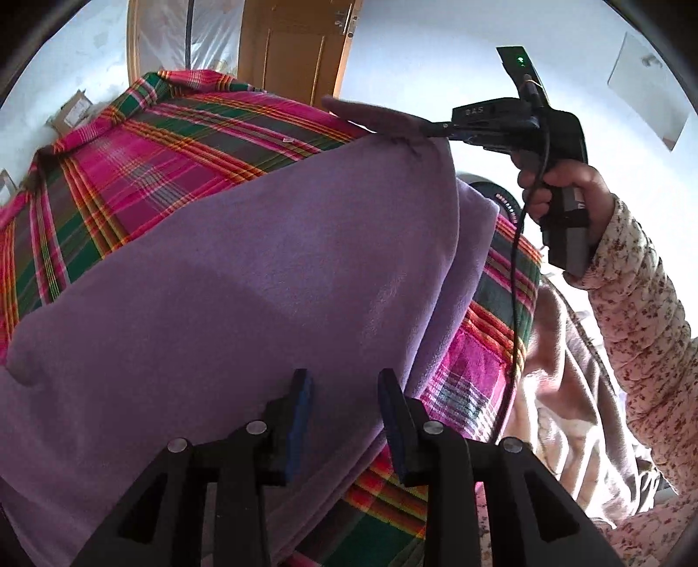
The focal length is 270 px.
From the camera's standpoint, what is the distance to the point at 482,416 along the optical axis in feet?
0.46

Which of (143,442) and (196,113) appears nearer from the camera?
(143,442)

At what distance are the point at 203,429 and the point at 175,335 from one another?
50mm

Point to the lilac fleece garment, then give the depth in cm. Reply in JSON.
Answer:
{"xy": [218, 284], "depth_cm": 13.5}

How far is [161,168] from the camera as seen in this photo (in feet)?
0.67

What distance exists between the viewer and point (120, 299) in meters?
0.12

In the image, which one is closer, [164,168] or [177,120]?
[164,168]

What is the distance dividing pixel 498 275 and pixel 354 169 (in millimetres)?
160

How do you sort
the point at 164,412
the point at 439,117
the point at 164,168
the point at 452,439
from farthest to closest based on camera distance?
the point at 439,117 → the point at 164,168 → the point at 164,412 → the point at 452,439

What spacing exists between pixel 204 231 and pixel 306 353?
0.10 meters

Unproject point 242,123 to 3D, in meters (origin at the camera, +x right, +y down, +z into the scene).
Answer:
(-0.137, -0.243, 0.275)

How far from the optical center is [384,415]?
102 mm

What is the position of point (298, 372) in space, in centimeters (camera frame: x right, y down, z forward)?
(-2.1, 3.0, 11.7)

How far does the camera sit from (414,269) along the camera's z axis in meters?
0.17

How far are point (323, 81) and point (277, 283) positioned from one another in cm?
130.7

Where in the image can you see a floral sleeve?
(641, 314)

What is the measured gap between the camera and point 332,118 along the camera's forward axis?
0.31 meters

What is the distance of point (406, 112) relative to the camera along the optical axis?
3.544ft

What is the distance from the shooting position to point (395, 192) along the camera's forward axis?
210mm
